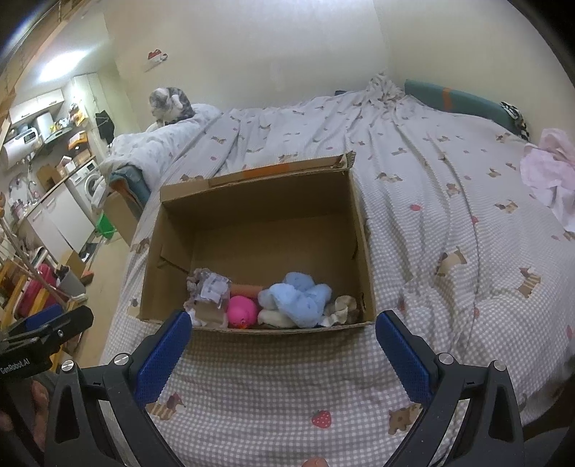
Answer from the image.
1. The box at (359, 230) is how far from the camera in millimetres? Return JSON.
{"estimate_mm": 234}
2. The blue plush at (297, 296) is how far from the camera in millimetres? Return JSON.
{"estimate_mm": 240}
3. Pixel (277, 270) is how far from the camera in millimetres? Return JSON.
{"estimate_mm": 329}
